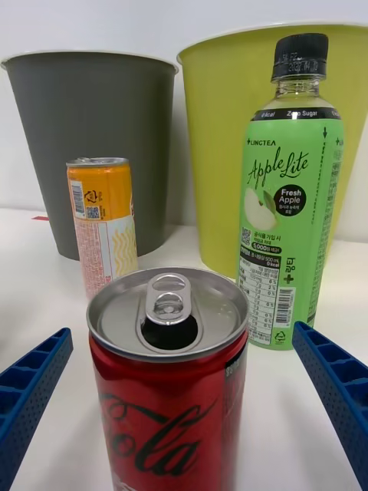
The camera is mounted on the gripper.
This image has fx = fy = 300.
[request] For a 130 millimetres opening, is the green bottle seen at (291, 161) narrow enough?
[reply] Yes
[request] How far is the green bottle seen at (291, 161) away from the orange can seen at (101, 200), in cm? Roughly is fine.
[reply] Approx. 14 centimetres
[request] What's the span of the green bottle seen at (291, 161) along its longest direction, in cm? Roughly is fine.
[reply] Approx. 21 centimetres
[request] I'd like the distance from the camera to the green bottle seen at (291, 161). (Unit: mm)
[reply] Approx. 176 millimetres
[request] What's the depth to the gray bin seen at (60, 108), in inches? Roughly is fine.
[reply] Approx. 12 inches
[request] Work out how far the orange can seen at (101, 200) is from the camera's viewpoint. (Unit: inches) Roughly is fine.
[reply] Approx. 9 inches
